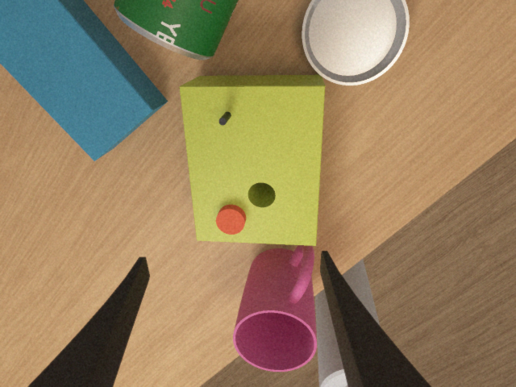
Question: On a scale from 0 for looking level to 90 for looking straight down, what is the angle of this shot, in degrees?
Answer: around 64°

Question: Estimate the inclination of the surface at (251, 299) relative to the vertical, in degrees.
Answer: around 1°

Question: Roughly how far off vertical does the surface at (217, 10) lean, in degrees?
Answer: around 32°

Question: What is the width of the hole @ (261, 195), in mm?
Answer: around 22 mm

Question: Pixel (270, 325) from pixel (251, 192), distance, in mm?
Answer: around 149 mm

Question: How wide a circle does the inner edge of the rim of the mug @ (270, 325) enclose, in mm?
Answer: around 67 mm

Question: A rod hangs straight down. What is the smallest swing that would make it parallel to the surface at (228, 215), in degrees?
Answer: around 90°

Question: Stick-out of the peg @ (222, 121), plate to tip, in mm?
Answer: around 19 mm

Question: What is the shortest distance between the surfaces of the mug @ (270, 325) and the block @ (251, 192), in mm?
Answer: around 8 mm

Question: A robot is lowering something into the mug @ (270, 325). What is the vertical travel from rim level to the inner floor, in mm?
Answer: around 89 mm

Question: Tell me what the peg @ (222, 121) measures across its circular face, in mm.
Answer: around 5 mm

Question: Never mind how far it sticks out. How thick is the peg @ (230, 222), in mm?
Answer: around 24 mm

